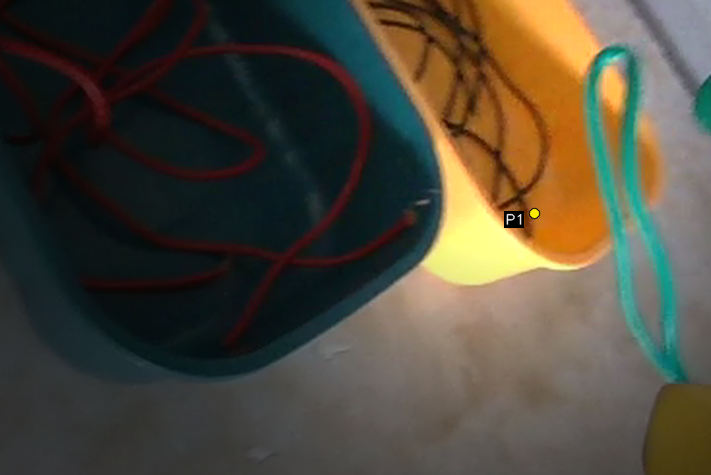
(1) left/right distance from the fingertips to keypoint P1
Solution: Right by 5.1 in
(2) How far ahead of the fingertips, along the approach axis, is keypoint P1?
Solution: About 11.2 in
